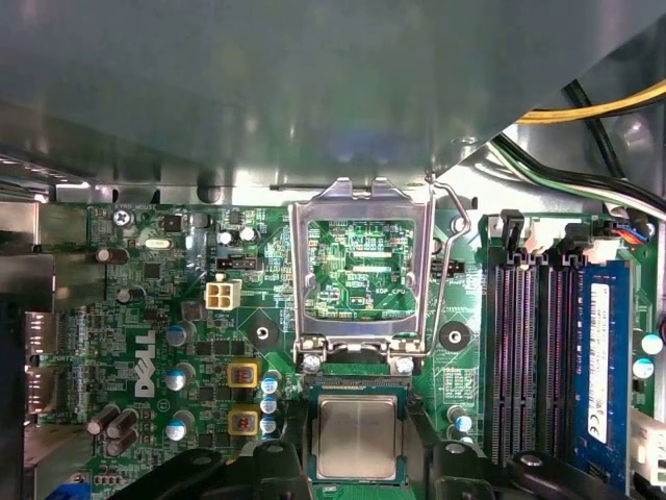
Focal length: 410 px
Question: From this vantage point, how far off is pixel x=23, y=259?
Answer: 0.131m

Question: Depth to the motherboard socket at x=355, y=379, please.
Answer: 0.157m

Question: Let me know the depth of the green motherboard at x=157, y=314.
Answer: 0.161m

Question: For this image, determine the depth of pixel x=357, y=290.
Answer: 0.161m

